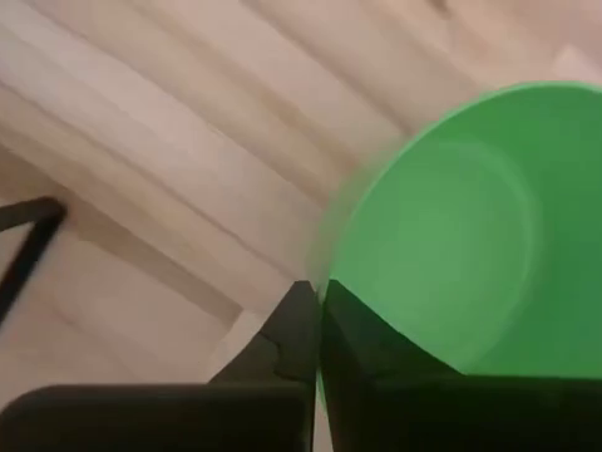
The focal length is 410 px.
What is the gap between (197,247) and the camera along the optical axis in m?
0.195

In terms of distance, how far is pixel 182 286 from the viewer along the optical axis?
7.77 inches

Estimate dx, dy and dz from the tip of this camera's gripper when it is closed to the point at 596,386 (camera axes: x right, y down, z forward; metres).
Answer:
(0.024, -0.004, -0.071)

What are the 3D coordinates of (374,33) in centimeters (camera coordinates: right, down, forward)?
(3.3, -8.8, 18.8)

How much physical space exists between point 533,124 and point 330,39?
95 millimetres

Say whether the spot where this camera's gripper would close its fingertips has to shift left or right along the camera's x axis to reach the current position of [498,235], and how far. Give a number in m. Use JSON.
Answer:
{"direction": "right", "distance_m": 0.078}

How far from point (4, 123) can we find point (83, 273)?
0.079 meters

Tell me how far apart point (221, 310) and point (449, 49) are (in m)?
0.165

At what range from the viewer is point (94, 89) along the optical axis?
0.602ft

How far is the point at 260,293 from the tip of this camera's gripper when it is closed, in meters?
0.096

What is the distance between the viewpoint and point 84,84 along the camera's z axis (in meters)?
0.183

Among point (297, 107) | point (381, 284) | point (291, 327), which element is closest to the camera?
point (291, 327)

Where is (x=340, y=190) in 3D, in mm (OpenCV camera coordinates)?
(19, -17, 198)

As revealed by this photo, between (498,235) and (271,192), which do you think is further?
(271,192)

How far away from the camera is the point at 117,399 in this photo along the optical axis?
0.108ft

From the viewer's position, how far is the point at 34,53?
17.9 centimetres

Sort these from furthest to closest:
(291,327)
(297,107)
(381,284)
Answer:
(297,107) → (381,284) → (291,327)

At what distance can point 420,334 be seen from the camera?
174mm

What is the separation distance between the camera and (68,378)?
0.201m

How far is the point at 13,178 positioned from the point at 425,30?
0.205 m

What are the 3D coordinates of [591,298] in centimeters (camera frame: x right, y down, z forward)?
(10.7, 2.7, 15.6)

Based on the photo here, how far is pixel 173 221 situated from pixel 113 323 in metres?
0.061

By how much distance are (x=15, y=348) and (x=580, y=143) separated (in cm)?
26.1

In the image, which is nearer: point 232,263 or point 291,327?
point 291,327

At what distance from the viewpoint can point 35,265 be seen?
19.0cm

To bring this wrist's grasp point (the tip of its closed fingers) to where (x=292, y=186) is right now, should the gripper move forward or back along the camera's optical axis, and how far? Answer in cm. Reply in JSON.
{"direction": "forward", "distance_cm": 8.7}
